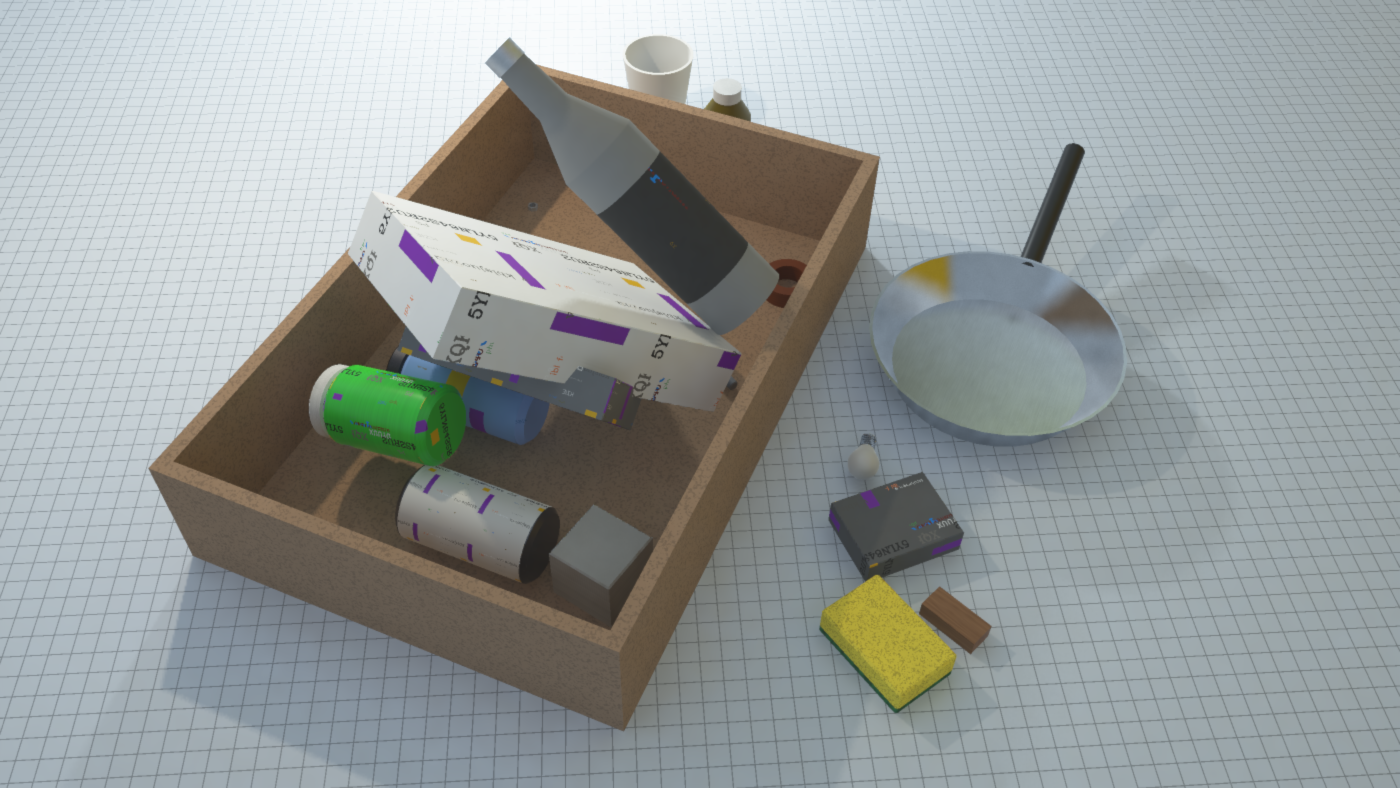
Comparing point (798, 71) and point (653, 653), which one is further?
point (798, 71)

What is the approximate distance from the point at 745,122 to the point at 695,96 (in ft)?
0.816

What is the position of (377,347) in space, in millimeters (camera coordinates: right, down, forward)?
(-311, -45, 1207)

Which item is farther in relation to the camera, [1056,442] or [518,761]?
[1056,442]

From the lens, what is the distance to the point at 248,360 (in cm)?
103.6

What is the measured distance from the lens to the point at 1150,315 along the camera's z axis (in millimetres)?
1262

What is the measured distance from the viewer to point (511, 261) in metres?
1.029

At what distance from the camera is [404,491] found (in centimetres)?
101.8

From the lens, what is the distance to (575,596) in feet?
3.311

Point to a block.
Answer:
(599,563)

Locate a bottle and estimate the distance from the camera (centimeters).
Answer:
(643, 198), 103.0 centimeters

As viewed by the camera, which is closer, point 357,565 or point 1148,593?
point 357,565

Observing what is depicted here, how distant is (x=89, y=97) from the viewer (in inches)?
57.84

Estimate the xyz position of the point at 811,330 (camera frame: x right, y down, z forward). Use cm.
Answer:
(10.5, -6.0, 117.4)

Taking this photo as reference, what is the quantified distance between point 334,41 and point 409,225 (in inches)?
26.65

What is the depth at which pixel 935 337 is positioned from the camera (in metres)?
1.230

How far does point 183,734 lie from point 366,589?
6.82 inches

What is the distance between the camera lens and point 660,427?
3.770 feet

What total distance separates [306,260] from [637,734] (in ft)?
2.082
